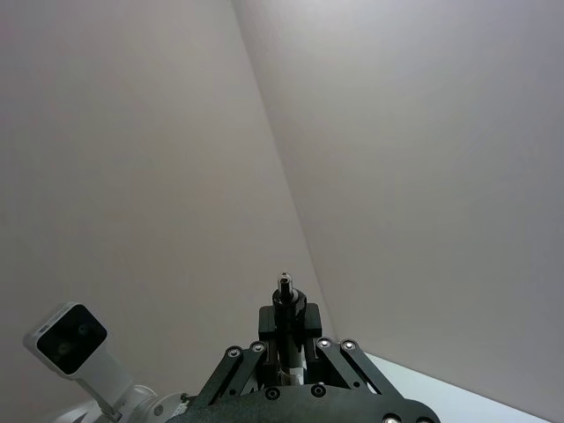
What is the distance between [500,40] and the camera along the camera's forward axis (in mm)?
397

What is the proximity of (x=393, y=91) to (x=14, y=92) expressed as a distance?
0.691 meters

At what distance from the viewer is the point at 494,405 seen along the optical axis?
0.552 metres

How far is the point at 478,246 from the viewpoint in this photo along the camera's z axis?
1.647ft

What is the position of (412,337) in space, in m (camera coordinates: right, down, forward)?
(0.268, 0.253, 0.697)

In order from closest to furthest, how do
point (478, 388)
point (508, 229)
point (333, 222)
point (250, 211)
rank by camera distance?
point (508, 229), point (478, 388), point (333, 222), point (250, 211)

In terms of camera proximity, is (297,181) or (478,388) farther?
(297,181)

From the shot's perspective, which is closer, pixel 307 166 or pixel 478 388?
pixel 478 388

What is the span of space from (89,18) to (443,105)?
71.1 cm

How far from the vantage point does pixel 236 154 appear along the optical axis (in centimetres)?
87.1

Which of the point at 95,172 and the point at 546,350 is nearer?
the point at 546,350

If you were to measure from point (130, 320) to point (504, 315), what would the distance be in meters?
0.686

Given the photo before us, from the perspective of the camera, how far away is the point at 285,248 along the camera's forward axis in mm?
926

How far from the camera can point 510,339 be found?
1.671ft

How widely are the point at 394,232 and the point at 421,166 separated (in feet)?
0.473

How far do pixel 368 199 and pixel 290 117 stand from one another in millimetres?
295

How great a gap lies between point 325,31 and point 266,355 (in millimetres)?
650

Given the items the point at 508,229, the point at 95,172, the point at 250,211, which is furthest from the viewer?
the point at 250,211

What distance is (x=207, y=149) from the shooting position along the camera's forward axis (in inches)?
32.75

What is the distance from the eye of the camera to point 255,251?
2.889 feet

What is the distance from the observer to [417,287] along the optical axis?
2.082ft

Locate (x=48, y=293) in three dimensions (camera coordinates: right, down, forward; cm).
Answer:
(-44.6, 15.8, 66.1)

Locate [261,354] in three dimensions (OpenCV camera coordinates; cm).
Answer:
(-0.7, 5.6, 13.5)
